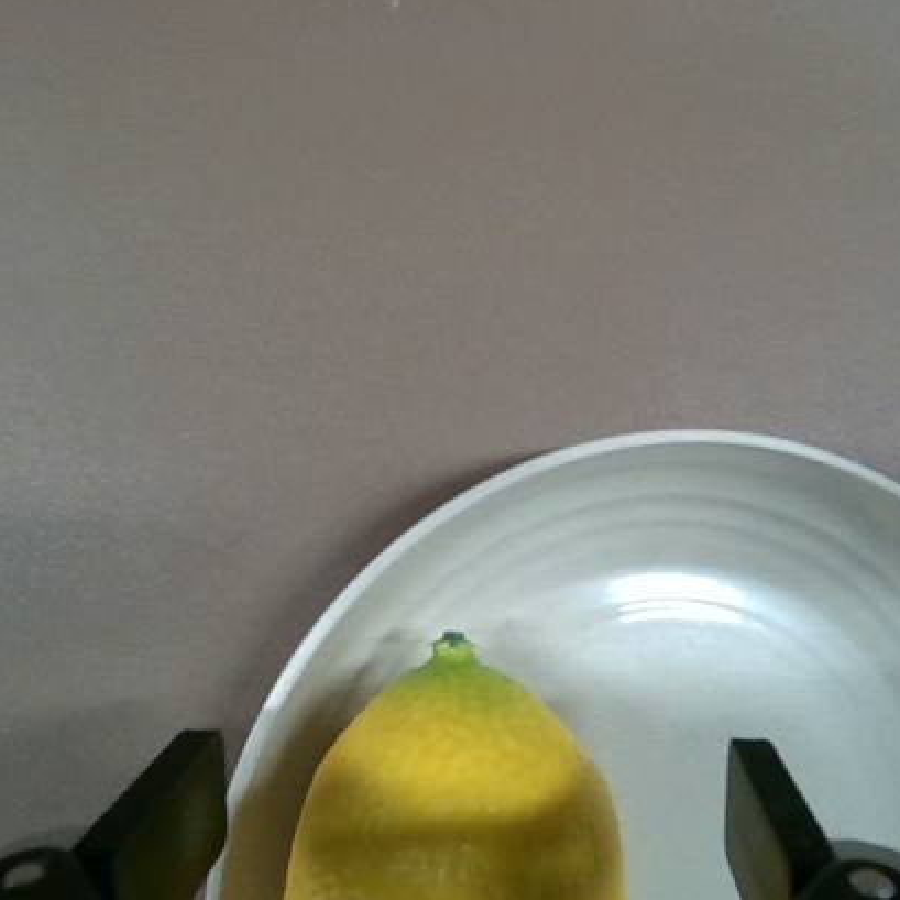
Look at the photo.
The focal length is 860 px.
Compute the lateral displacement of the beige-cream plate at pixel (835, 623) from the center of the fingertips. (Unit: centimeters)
Right by 8.1cm
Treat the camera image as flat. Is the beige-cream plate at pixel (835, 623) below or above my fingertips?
Above
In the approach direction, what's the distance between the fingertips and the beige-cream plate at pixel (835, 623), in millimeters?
Approx. 36mm
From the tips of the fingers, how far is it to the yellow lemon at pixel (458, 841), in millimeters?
Approx. 31mm
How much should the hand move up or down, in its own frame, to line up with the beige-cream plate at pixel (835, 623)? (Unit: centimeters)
Up by 2.0cm
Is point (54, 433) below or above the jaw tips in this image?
Above
